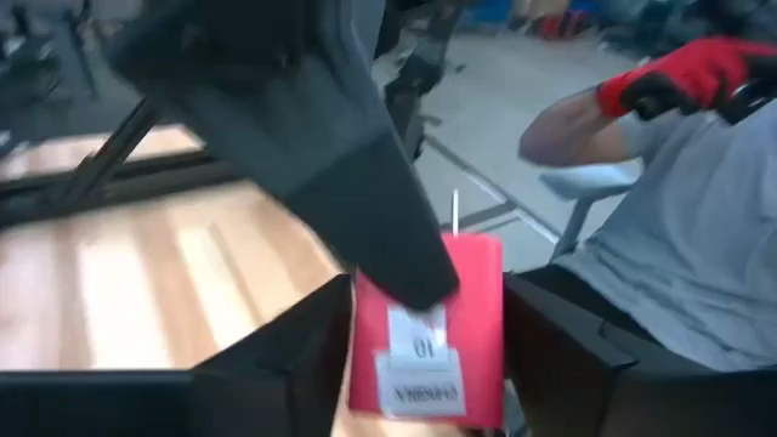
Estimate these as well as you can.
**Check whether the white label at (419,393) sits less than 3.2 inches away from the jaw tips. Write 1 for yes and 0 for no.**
1

